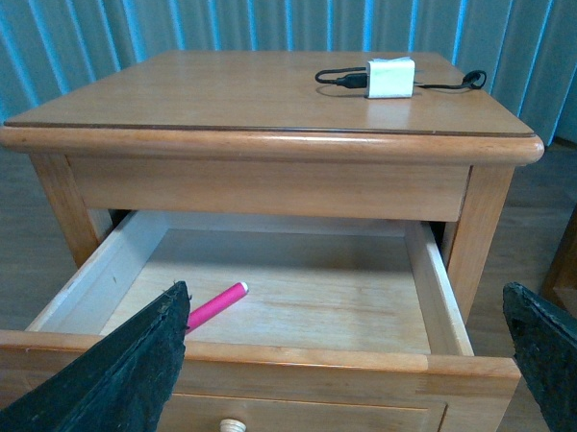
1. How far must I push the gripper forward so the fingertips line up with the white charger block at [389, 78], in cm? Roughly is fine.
34 centimeters
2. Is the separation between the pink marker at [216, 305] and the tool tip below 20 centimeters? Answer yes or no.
No
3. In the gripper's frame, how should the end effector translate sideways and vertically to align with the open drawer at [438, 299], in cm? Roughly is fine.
Right 11 centimeters, down 18 centimeters
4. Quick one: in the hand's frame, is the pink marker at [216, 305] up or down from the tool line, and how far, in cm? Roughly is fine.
Down 23 centimeters
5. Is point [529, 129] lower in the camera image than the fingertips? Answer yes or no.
No
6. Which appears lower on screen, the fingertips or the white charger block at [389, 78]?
The fingertips
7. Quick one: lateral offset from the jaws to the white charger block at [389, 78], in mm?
Right 76 millimeters
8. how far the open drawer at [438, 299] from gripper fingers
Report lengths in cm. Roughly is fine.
29 centimeters
